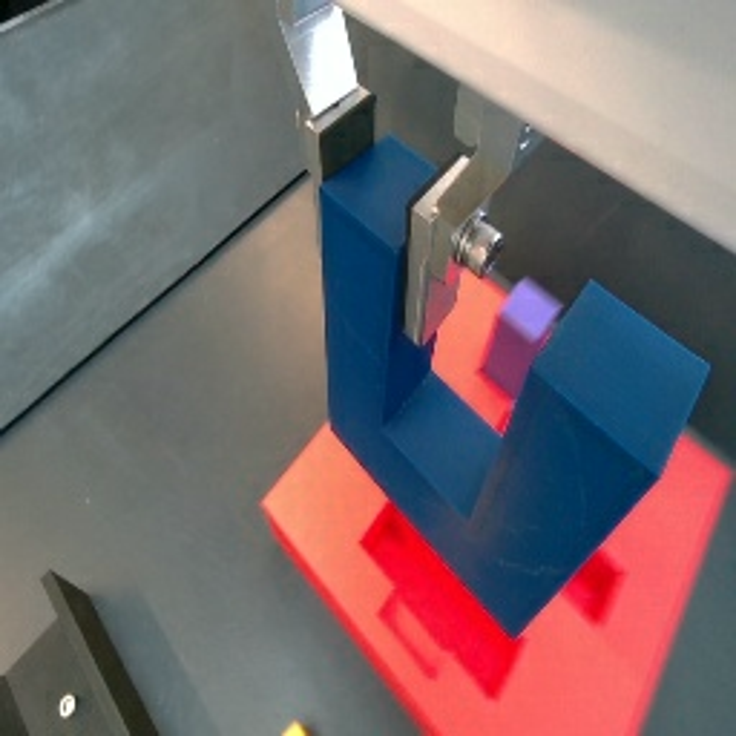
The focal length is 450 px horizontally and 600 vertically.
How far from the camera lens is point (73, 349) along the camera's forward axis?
410mm

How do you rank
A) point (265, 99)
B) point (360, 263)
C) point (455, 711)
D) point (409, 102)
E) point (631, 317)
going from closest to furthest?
point (631, 317) < point (360, 263) < point (455, 711) < point (409, 102) < point (265, 99)

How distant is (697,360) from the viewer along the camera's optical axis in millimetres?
105

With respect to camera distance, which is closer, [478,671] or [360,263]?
[360,263]

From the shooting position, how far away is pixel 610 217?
0.377 m

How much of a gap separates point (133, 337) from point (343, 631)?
28.7 cm

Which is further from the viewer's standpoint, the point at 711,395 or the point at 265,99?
the point at 265,99

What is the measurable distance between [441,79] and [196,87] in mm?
252

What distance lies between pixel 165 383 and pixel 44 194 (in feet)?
0.547

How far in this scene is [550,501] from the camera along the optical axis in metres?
0.118

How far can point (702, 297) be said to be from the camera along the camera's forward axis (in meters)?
0.353

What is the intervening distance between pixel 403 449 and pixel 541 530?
58 mm

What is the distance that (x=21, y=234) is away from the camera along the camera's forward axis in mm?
392

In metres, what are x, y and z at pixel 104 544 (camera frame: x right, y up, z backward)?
(-0.200, -0.104, -0.348)

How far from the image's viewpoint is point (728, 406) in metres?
0.374

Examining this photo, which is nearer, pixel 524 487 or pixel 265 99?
pixel 524 487

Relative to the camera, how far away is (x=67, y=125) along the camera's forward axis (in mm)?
409

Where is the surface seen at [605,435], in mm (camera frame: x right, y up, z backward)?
(53, -11, -96)

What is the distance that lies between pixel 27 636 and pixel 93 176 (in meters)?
0.298

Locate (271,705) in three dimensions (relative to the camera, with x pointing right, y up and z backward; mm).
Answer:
(-60, -172, -301)

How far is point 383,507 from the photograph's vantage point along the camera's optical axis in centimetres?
30.5

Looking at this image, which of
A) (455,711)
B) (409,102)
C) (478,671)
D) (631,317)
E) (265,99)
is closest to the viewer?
(631,317)

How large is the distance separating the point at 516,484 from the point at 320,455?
207 mm
